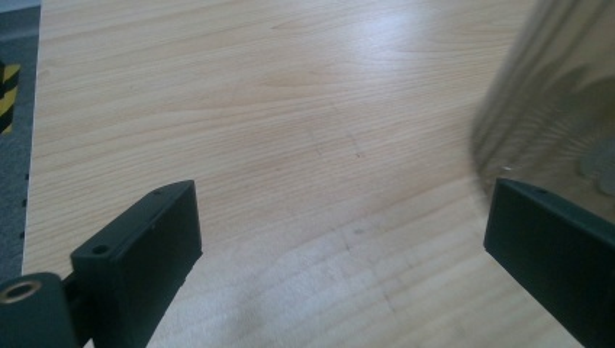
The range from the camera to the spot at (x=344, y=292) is 14.0 centimeters.
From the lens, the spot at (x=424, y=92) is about 20.0 centimeters away.
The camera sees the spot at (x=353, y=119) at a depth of 18.8 centimeters.
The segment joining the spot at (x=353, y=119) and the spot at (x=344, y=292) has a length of 9.8 centimeters.
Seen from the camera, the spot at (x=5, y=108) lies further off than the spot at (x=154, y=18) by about 75.0 centimeters.
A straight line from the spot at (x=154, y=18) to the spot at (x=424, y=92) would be 20.5 centimeters long.
